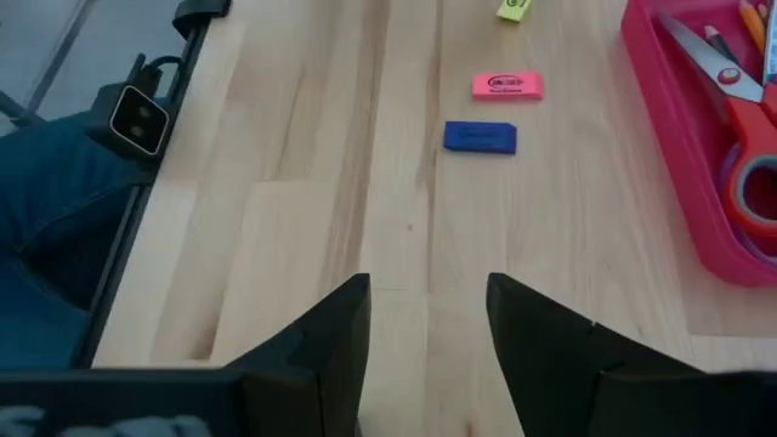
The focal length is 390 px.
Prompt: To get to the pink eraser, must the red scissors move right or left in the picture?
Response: left

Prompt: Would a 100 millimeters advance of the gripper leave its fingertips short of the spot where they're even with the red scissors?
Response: Yes.

